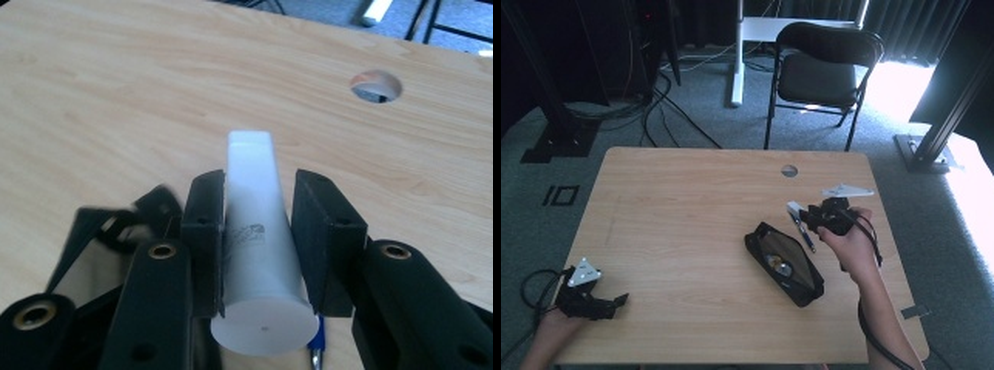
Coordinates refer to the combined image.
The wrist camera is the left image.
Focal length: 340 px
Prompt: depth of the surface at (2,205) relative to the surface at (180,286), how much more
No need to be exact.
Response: 225 millimeters

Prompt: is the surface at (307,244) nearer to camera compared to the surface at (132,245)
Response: Yes

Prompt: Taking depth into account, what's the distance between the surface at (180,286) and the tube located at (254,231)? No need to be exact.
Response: 39 millimeters

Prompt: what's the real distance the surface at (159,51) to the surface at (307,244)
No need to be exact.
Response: 373 millimeters

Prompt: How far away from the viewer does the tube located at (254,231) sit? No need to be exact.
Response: 96 millimeters

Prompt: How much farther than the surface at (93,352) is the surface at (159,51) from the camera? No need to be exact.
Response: 336 millimeters

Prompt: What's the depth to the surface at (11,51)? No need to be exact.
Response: 417 millimeters

